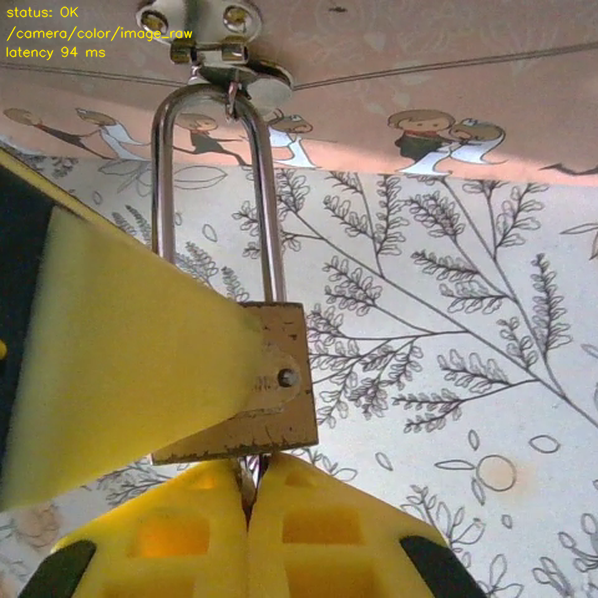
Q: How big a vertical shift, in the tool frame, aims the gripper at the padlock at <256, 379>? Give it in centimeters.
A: up by 2.6
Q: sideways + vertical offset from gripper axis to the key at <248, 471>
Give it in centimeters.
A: right by 0.0, then up by 0.9
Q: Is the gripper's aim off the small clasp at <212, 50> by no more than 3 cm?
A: No.
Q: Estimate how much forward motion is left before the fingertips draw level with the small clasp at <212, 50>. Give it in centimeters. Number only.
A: 3.3
